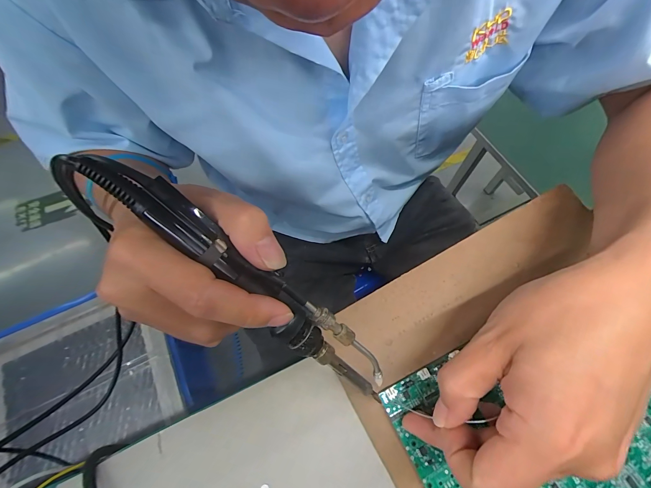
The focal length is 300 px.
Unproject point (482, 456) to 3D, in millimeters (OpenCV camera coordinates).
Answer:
(72, 97, 138)

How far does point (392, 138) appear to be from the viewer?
33.0 centimetres

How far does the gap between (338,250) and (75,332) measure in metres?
0.676

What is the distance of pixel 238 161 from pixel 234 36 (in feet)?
0.331

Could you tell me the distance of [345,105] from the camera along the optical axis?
0.288 metres

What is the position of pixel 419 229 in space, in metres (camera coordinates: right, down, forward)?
(0.151, -0.024, 0.485)

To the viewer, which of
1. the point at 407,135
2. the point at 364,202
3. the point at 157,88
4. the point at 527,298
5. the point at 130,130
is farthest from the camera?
the point at 364,202

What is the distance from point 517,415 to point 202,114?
0.280 meters

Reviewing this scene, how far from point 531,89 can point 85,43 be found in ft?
1.230

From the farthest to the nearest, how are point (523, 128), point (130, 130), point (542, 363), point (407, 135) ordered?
1. point (523, 128)
2. point (407, 135)
3. point (130, 130)
4. point (542, 363)

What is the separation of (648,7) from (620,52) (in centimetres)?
2.9

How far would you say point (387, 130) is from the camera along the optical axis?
31.9 cm

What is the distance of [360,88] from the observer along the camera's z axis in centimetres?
23.7

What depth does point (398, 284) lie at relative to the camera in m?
0.258

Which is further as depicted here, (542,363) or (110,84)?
(110,84)

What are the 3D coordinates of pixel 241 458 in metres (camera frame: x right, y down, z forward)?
(-0.057, 0.145, 0.204)

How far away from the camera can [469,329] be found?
24.2 centimetres

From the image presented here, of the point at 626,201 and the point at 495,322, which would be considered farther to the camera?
the point at 626,201

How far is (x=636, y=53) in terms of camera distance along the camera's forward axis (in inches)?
8.17

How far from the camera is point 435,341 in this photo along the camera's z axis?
239 mm

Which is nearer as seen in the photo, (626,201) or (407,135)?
(626,201)

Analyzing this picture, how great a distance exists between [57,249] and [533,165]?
1.743m

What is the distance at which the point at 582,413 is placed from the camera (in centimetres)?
12.3
